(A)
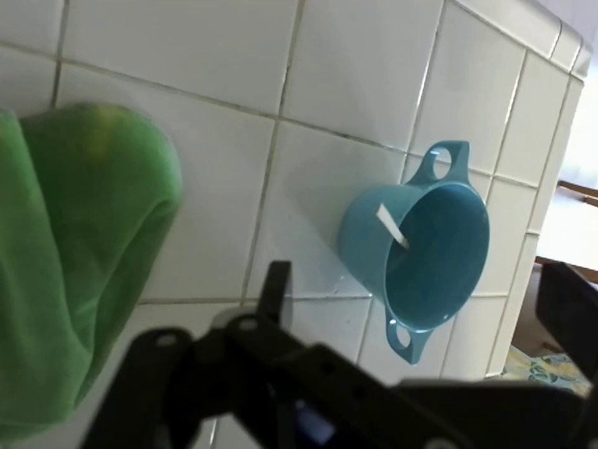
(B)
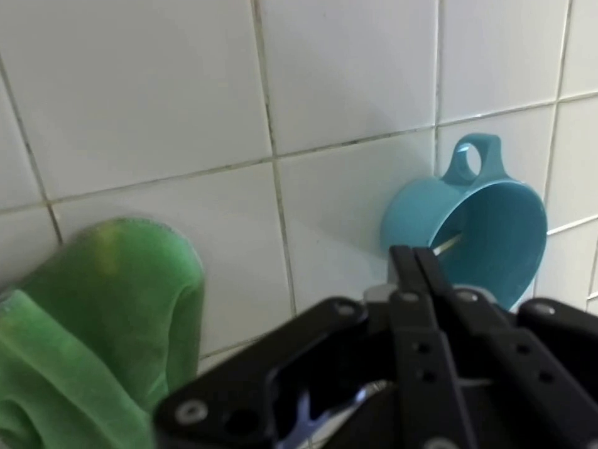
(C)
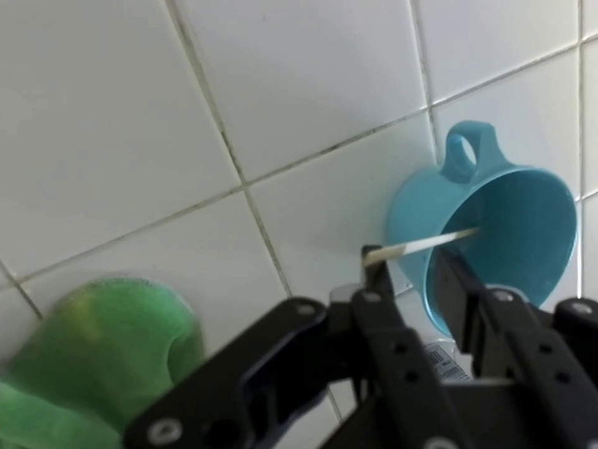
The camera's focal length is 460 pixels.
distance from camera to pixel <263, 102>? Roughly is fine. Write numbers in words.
twenty-two centimetres
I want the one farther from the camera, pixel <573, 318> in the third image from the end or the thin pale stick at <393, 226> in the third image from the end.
the thin pale stick at <393, 226> in the third image from the end
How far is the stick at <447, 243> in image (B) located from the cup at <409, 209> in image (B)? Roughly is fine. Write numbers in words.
six centimetres
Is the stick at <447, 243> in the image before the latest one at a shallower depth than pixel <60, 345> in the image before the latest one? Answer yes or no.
no
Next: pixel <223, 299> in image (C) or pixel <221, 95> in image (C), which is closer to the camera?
pixel <221, 95> in image (C)
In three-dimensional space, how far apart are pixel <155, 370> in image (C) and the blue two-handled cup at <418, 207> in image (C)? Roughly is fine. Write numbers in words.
sixteen centimetres
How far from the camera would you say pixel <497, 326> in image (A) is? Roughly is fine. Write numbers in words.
forty-six centimetres
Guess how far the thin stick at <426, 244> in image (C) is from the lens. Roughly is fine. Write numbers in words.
twenty-one centimetres
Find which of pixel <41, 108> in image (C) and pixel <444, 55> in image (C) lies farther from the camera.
pixel <444, 55> in image (C)
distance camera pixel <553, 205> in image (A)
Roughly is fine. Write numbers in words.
two hundred twenty-nine centimetres
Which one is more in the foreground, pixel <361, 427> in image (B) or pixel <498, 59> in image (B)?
pixel <361, 427> in image (B)
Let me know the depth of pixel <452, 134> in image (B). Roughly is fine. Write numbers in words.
thirty centimetres
